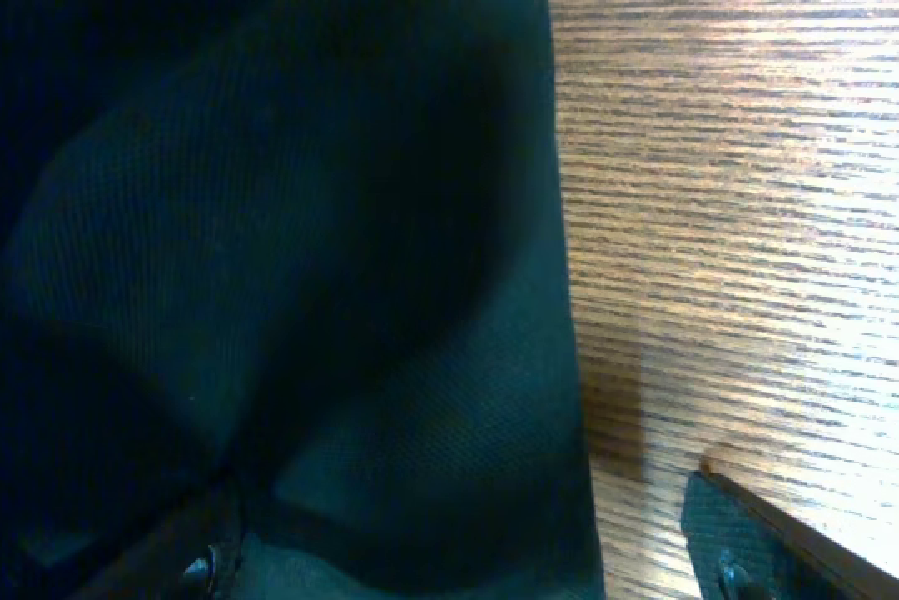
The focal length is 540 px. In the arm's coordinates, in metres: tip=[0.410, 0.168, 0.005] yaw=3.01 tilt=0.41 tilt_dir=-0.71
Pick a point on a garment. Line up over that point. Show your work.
Garment: at (260, 299)
Going straight down, the gripper lands at: (476, 494)
Offset right in the picture ≈ -0.034 m
Offset up in the picture ≈ 0.035 m
Picture right, in the arm's axes = (cos(yaw), sin(yaw)) = (cos(3.01), sin(3.01)) = (-0.991, 0.131)
Picture up, in the arm's axes = (-sin(yaw), cos(yaw)) = (-0.131, -0.991)
Move = offset right · picture right + offset up · picture up = -0.034 · (-0.991, 0.131) + 0.035 · (-0.131, -0.991) = (0.029, -0.039) m
Goal = tip + move = (0.410, 0.168) + (0.029, -0.039) = (0.439, 0.129) m
Distance to move = √(0.029² + (-0.039)²) = 0.049 m
Lined up already (within 0.02 m)? 0.049 ≥ 0.02, so no
